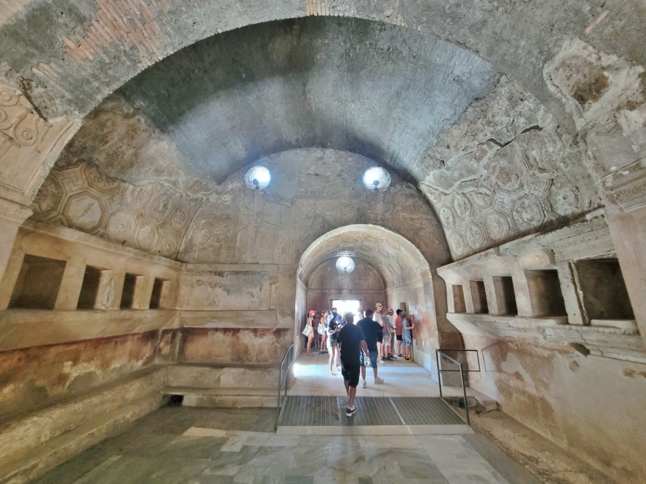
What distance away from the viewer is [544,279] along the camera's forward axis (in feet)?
13.5

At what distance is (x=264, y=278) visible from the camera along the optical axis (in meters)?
6.14

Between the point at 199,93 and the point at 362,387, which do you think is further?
the point at 362,387

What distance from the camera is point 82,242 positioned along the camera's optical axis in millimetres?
3828

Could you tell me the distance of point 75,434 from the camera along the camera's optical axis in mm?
3533

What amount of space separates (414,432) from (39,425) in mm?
5067

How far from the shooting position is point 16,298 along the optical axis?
135 inches

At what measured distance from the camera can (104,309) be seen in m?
4.33

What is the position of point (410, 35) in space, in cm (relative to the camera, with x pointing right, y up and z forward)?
(126, 297, 367)

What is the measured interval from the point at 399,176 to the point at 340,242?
2906 mm

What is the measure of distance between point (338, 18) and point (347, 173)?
129 inches

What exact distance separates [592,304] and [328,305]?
9.79m

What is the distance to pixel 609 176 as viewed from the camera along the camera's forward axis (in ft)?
6.84

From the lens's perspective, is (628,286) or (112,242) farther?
(112,242)

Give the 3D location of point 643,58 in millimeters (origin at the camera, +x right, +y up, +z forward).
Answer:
(2332, 1337, 1854)

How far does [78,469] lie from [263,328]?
335cm

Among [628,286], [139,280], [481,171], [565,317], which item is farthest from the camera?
[139,280]

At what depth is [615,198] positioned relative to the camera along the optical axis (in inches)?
81.0

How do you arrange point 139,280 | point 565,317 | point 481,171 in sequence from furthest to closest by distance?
1. point 139,280
2. point 481,171
3. point 565,317

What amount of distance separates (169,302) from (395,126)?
6265 mm

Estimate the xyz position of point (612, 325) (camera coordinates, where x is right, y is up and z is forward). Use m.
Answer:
(3.16, -0.91, 2.78)

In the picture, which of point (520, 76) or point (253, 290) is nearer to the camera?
point (520, 76)

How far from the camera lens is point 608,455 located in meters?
3.10
